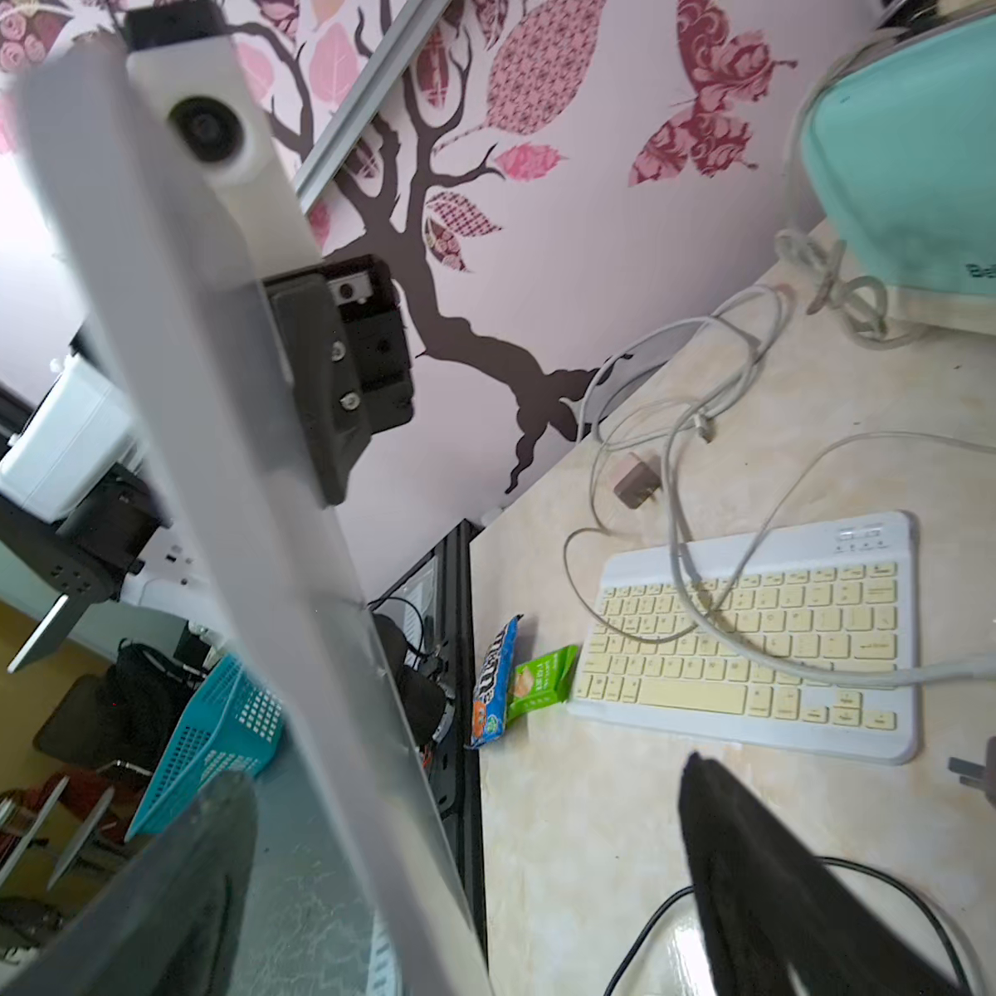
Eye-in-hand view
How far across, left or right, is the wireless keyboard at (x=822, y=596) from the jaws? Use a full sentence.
Lining my fingers up with the wireless keyboard takes a sideways move of 0.24 meters right.
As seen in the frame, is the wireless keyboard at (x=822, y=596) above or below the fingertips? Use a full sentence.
In the frame, the wireless keyboard at (x=822, y=596) is above the fingertips.
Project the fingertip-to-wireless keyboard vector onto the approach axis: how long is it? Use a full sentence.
To be level with the wireless keyboard, the gripper must still advance 0.24 meters.
